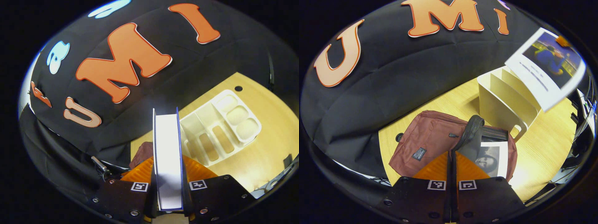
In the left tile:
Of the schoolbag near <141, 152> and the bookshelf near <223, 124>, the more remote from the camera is the schoolbag.
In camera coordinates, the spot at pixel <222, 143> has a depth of 35.0 cm.
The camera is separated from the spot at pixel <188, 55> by 31.7 cm.
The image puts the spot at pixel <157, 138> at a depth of 12.4 cm.
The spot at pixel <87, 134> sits 61.0 cm from the camera.
